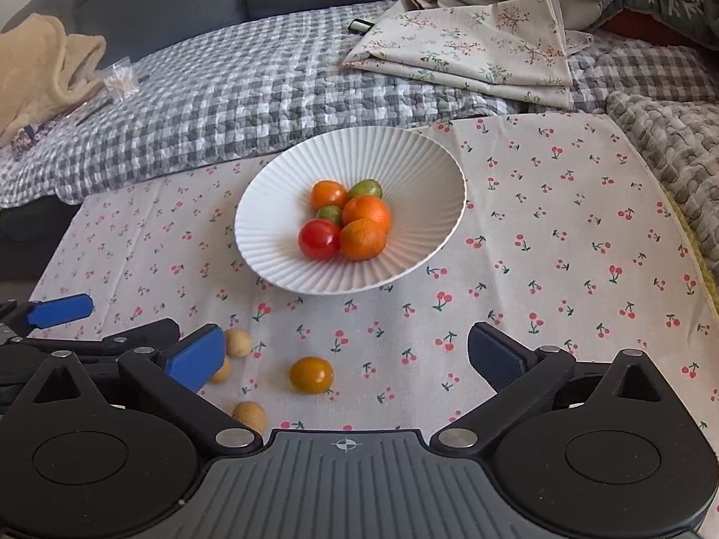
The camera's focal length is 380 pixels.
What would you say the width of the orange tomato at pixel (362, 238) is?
36 millimeters
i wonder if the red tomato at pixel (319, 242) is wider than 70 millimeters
No
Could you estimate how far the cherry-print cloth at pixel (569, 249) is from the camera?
298 millimeters
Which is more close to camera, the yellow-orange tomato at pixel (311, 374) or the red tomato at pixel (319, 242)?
The yellow-orange tomato
